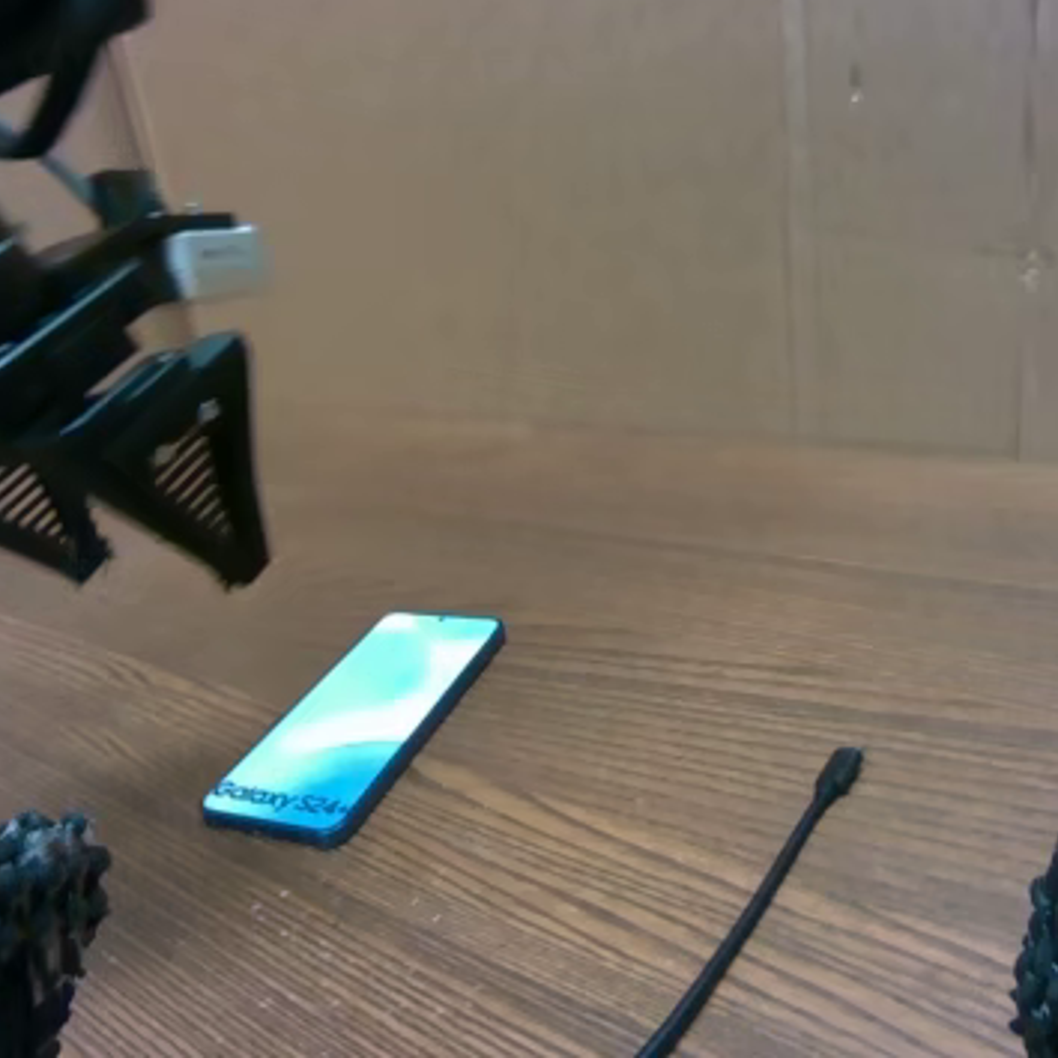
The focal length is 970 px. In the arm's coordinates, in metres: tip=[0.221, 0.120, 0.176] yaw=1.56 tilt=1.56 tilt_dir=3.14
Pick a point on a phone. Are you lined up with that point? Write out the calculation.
Phone: at (303, 790)
Going straight down, the gripper lands: below the picture
Offset right in the picture ≈ -0.147 m
Offset up in the picture ≈ 0.242 m
Picture right, in the arm's axes = (cos(yaw), sin(yaw)) = (cos(1.56), sin(1.56)) = (0.011, 1.000)
Picture up, in the arm's axes = (-sin(yaw), cos(yaw)) = (-1.000, 0.011)
Move = offset right · picture right + offset up · picture up = -0.147 · (0.011, 1.000) + 0.242 · (-1.000, 0.011) = (-0.244, -0.144) m
Goal = tip + move = (0.221, 0.120) + (-0.244, -0.144) = (-0.023, -0.024) m
Length of the move = √((-0.244)² + (-0.144)²) = 0.283 m
Lined up (within 0.02 m)? 0.283 ≥ 0.02, so no
